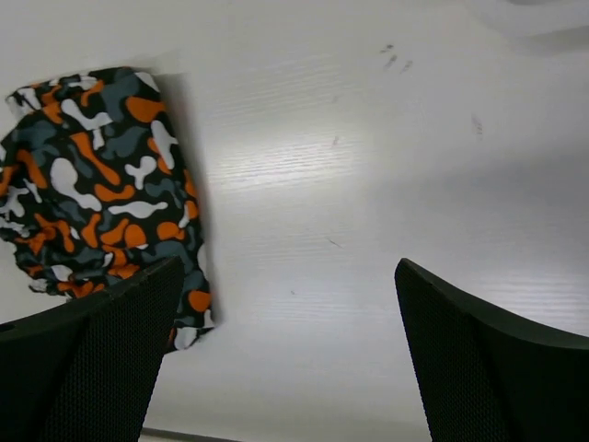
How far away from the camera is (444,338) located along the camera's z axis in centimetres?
9.6

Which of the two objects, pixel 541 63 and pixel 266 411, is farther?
pixel 266 411

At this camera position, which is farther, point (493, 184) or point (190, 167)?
point (190, 167)

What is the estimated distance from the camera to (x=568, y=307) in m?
0.30

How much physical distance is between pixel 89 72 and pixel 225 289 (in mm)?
280

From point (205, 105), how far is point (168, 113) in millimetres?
46

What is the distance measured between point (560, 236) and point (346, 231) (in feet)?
0.59

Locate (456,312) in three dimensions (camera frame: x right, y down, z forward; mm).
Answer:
(39, 24, 89)

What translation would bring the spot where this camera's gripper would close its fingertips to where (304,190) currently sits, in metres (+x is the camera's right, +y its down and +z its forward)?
(0.009, -0.046, 0.204)

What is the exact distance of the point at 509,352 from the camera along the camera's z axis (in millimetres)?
66

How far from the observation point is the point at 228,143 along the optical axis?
0.37 meters

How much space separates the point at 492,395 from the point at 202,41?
37.8 cm

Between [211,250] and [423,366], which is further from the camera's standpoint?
[211,250]

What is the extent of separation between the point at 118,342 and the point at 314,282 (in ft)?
0.93

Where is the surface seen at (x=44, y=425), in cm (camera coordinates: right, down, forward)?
(-5.2, 4.2, 7.2)

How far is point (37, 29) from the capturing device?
413 mm

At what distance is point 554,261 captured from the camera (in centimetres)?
29.8

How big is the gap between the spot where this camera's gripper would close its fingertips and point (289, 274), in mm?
233

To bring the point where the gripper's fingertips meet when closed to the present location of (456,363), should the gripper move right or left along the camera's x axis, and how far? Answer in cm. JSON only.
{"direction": "right", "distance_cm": 4.5}

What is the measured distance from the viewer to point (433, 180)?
0.31m

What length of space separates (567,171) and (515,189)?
3.9 centimetres

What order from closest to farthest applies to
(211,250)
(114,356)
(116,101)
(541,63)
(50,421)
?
(50,421), (114,356), (541,63), (116,101), (211,250)

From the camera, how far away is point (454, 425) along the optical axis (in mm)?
91

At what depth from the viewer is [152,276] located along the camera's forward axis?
119 millimetres

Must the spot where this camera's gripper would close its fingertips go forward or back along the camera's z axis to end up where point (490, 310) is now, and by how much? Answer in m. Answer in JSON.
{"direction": "back", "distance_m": 0.059}

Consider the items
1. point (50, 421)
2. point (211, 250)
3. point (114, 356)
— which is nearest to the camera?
point (50, 421)

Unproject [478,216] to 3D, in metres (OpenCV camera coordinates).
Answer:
(0.154, -0.001, 0.309)
